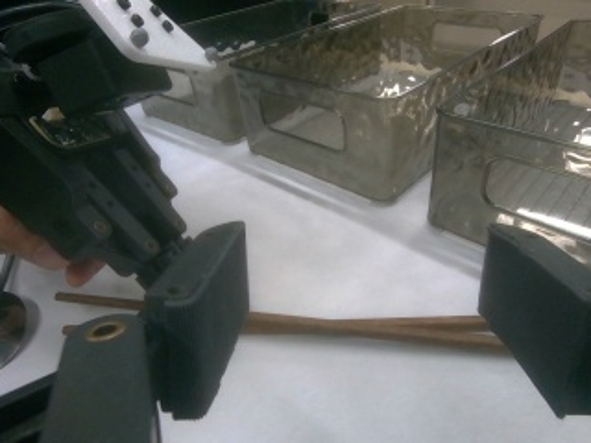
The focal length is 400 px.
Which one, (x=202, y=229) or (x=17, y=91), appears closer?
(x=17, y=91)

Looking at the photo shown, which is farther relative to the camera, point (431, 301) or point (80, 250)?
point (431, 301)

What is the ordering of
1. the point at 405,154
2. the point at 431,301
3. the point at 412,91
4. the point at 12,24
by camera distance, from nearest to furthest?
1. the point at 12,24
2. the point at 431,301
3. the point at 412,91
4. the point at 405,154

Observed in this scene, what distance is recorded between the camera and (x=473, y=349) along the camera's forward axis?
17.9cm

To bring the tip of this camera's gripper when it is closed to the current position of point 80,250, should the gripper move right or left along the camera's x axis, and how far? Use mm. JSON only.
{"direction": "left", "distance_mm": 100}

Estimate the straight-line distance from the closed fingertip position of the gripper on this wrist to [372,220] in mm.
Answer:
156

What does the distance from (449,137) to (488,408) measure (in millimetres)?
132

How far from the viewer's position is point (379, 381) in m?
0.17

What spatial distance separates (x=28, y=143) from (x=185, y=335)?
12.7cm

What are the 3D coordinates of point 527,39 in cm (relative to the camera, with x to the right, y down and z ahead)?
(21.2, -16.6, 34.8)

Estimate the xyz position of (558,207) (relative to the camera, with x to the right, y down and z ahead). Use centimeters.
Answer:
(16.5, -0.9, 23.8)

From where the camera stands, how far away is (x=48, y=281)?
0.821 ft

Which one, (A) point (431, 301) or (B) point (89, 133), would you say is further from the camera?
(A) point (431, 301)

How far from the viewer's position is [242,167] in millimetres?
340

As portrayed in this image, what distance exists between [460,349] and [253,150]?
9.41 inches

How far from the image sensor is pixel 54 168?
0.511 ft

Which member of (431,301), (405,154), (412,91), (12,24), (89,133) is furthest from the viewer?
(405,154)

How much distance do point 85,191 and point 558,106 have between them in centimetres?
41.0

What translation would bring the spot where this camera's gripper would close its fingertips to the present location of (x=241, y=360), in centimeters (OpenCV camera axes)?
(-4.3, 5.9, 7.9)

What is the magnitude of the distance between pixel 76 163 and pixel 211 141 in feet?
0.74

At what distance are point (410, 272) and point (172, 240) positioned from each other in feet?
0.42

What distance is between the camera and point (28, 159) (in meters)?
0.15

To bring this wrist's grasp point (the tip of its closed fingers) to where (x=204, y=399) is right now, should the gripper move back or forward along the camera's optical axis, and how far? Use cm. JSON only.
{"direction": "back", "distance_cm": 4.1}

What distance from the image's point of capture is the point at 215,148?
1.231 ft

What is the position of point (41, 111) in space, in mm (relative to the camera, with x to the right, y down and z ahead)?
(-97, -42, 162)

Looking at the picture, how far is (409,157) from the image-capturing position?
26.7 cm

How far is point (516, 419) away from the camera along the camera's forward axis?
151mm
